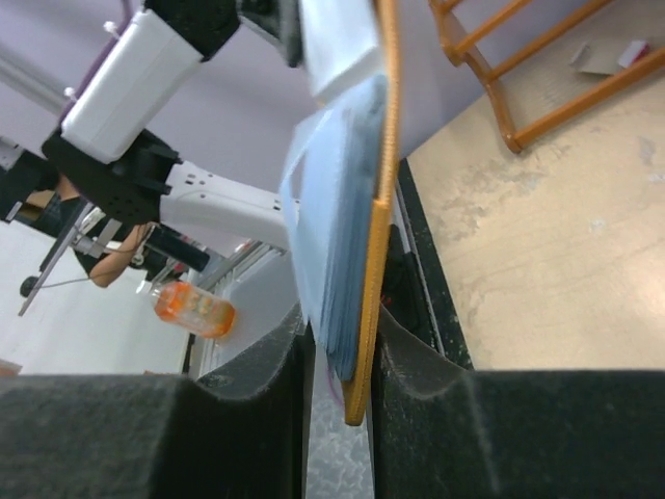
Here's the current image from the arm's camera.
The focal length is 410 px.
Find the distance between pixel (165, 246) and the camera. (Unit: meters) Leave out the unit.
1.368
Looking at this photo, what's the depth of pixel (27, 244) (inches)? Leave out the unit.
101.3
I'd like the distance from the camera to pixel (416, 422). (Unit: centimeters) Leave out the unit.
4.9
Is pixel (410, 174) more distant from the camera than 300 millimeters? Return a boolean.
True
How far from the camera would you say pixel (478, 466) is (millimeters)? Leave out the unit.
32
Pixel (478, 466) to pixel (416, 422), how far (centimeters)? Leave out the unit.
1.7
